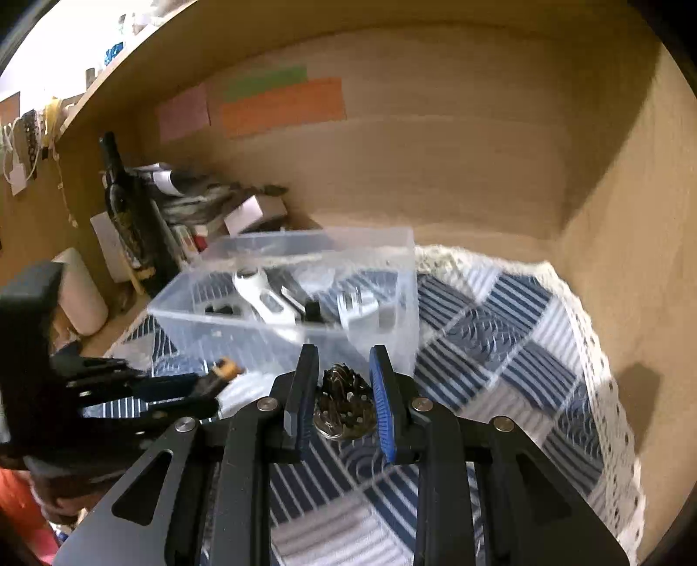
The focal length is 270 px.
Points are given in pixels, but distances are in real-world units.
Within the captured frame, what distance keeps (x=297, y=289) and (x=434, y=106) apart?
0.30 m

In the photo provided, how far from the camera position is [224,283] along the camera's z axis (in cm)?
35.5

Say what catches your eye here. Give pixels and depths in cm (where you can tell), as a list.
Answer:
- dark bottle [120,192]: 27.3 cm
- lighter [227,370]: 17.3 cm
- clear box [296,314]
- wooden side wall [632,261]
- white cup [83,292]

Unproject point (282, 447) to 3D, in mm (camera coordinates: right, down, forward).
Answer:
(-17, 44, 64)

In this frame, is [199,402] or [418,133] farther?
[418,133]

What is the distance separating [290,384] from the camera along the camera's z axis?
0.09 m

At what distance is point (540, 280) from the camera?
0.28 meters

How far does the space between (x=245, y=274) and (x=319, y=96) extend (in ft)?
0.86

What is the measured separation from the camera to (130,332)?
0.31 metres

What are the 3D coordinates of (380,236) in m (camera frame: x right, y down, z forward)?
(0.043, -0.059, 0.299)

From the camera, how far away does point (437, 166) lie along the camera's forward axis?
31.4 centimetres

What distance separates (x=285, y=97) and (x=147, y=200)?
25.8 cm

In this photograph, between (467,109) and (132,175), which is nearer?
(467,109)

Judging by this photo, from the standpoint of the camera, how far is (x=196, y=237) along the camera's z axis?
0.37m

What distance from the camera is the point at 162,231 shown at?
35.1 centimetres

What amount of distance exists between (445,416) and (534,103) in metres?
0.37

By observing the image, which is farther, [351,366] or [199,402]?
[351,366]

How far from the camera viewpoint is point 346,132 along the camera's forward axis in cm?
32.2
